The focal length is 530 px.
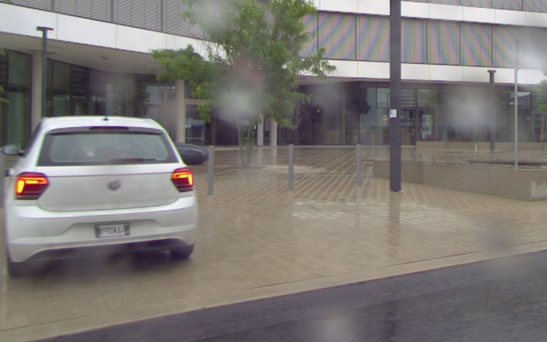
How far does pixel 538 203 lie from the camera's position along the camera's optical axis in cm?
882

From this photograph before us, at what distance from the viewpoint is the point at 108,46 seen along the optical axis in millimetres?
24884

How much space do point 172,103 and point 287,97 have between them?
65.1ft

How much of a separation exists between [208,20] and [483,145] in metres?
22.7

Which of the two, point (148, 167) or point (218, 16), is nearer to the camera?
point (148, 167)

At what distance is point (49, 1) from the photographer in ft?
73.8

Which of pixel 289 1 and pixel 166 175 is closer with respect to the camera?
pixel 166 175

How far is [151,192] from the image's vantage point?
5.07 m

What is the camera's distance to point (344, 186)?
11110 millimetres

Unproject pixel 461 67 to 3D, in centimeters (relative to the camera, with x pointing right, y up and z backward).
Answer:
(1356, 708, -3655)

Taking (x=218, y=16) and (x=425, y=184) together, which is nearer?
(x=425, y=184)

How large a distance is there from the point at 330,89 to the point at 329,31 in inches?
342

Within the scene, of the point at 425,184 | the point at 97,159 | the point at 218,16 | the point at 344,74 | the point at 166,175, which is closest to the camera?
the point at 97,159

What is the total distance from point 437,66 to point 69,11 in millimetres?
24175

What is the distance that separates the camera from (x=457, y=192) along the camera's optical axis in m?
10.9

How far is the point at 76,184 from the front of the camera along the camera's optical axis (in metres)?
4.78

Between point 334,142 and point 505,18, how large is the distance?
15843 mm

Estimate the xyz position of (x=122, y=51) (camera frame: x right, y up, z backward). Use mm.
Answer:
(-7383, 5685, -26347)

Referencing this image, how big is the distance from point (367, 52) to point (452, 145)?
27.7ft

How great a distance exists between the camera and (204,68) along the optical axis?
51.1 ft

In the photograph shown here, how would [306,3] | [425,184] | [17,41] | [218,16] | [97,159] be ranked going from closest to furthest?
[97,159] → [425,184] → [218,16] → [306,3] → [17,41]

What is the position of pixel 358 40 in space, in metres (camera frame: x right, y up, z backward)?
(5.82, 8.56, -35.21)

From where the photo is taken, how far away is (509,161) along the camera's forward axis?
10.6 m
